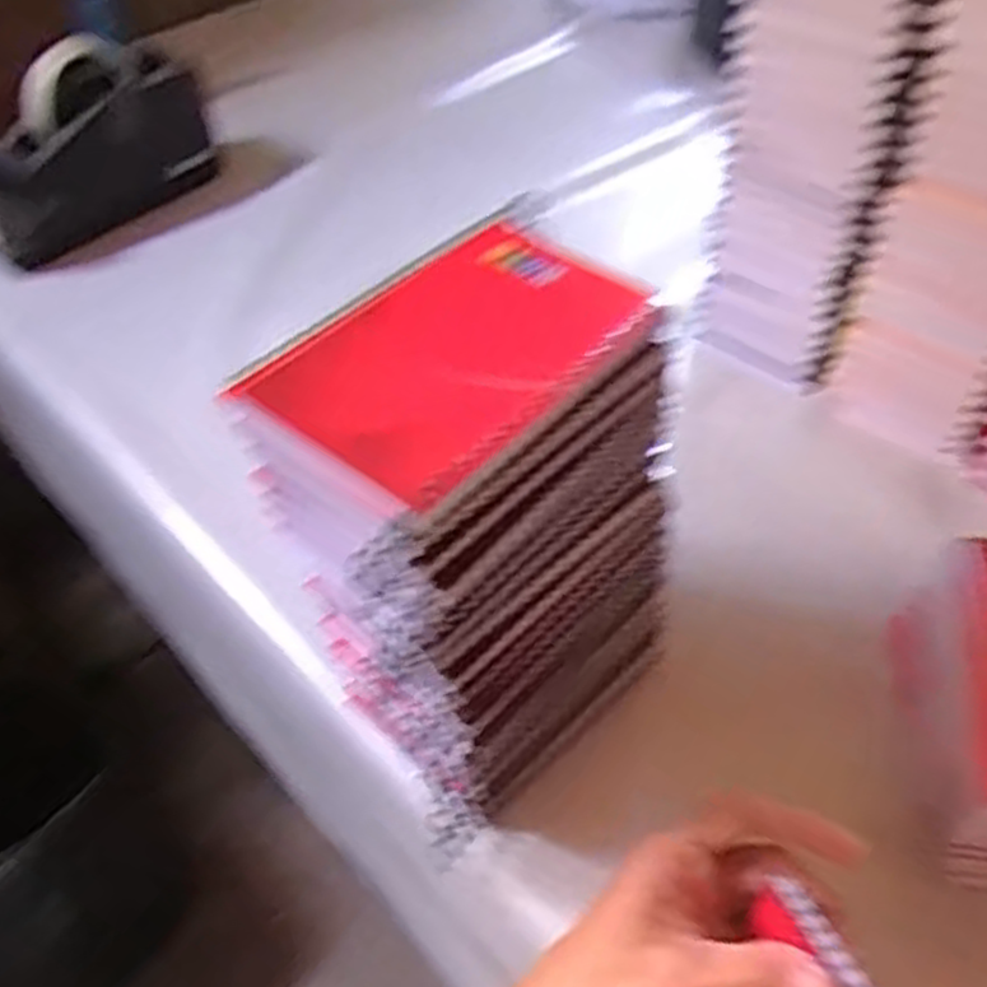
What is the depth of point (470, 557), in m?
0.336
